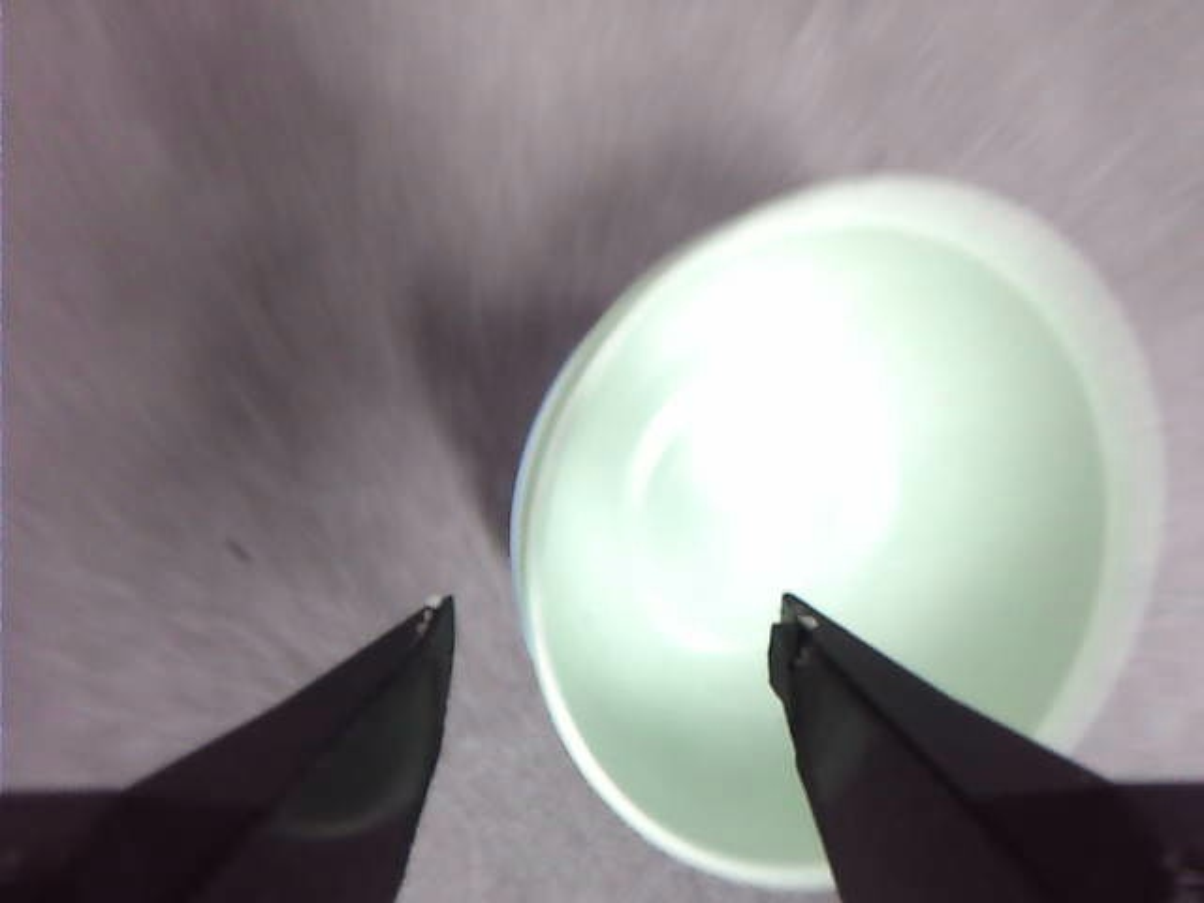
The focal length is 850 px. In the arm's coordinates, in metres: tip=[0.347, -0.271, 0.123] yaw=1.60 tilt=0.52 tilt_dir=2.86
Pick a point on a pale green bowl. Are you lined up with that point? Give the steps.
Pale green bowl: at (871, 405)
Where the gripper would land: (567, 608)
Offset right in the picture ≈ 0.090 m
Offset up in the picture ≈ 0.055 m
Picture right, in the arm's axes = (cos(yaw), sin(yaw)) = (cos(1.60), sin(1.60)) = (-0.029, 1.000)
Picture up, in the arm's axes = (-sin(yaw), cos(yaw)) = (-1.000, -0.029)
Move = offset right · picture right + offset up · picture up = 0.090 · (-0.029, 1.000) + 0.055 · (-1.000, -0.029) = (-0.058, 0.088) m
Goal = tip + move = (0.347, -0.271) + (-0.058, 0.088) = (0.289, -0.183) m
Length of the move = √((-0.058)² + 0.088²) = 0.105 m
Lined up (within 0.02 m)? 0.105 ≥ 0.02, so no
